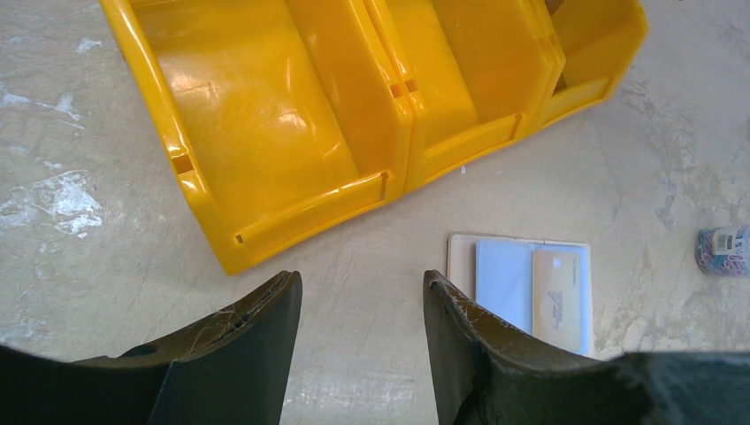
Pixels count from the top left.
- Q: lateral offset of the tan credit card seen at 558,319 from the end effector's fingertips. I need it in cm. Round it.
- right by 16 centimeters
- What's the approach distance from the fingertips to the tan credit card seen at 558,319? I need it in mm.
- around 74 millimeters
